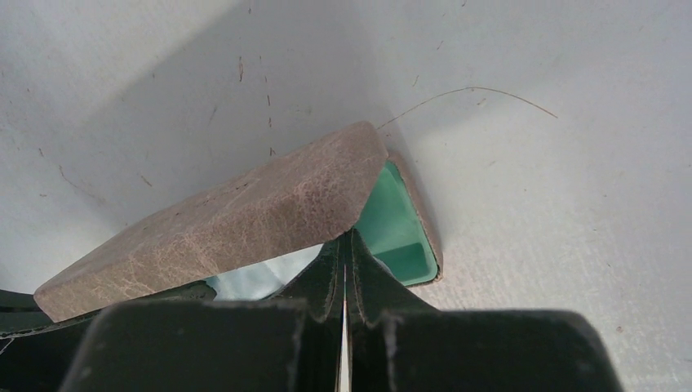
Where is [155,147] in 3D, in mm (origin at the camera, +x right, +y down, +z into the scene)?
(-116, -29, 209)

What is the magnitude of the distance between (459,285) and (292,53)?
14.2cm

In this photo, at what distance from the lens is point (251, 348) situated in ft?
0.099

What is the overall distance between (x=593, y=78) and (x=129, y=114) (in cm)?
23.4

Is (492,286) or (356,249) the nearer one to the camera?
(356,249)

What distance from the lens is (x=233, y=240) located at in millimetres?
108

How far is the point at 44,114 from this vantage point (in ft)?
0.739

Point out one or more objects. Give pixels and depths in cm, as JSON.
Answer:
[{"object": "light blue cloth", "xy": [261, 277], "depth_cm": 22.1}]

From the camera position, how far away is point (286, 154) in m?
0.176

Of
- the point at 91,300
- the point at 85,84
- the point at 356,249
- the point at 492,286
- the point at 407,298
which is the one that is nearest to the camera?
the point at 407,298

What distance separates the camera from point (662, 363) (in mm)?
167

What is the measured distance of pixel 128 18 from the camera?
18.1cm

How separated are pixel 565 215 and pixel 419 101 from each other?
3.21 inches

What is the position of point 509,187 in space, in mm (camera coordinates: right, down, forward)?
(72, -4, 157)

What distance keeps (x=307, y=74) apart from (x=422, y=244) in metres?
0.099

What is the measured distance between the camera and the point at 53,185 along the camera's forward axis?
250 millimetres

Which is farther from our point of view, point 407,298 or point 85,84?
point 85,84

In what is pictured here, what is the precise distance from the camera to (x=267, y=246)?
0.345 ft
